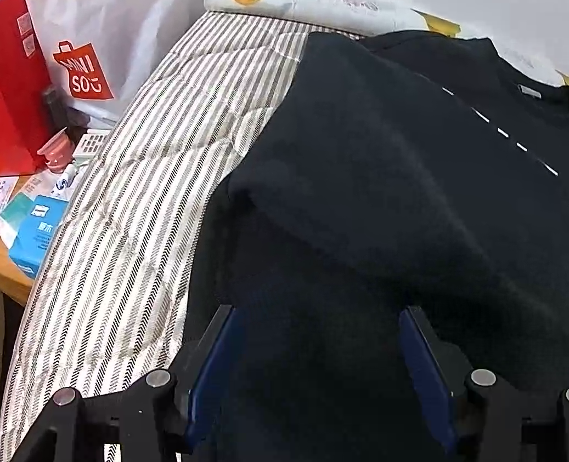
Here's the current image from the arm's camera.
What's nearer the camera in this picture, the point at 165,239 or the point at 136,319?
the point at 136,319
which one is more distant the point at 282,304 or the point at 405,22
the point at 405,22
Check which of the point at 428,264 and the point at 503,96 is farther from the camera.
the point at 503,96
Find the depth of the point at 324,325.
roughly 15.7 centimetres
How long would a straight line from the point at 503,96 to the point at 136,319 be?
roughly 39.1 centimetres
